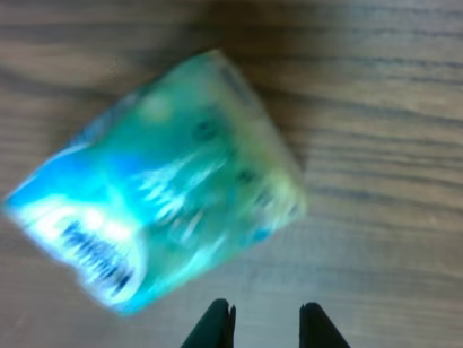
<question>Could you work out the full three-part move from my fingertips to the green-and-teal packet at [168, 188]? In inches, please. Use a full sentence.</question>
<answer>Seen from the gripper's frame, the fingertips reach the green-and-teal packet at [168, 188] by moving 1.0 in to the left, 1.4 in up and 0.3 in forward.</answer>
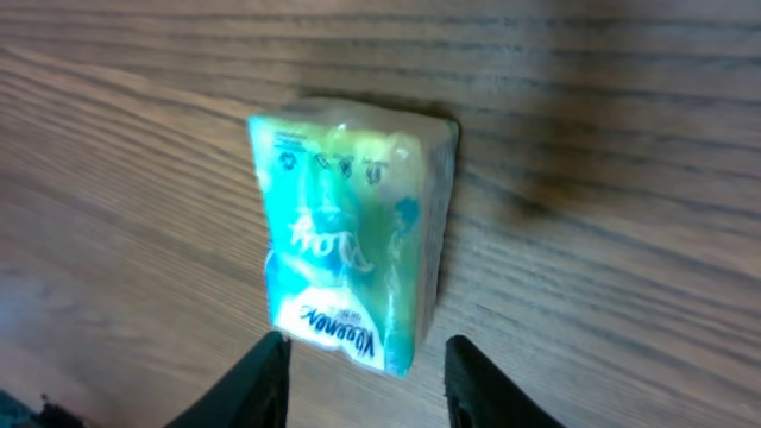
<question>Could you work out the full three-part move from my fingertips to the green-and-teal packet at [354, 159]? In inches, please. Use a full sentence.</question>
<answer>Seen from the gripper's frame, the fingertips reach the green-and-teal packet at [354, 159] by moving 0.2 in to the left, 1.8 in up and 0.3 in forward.</answer>
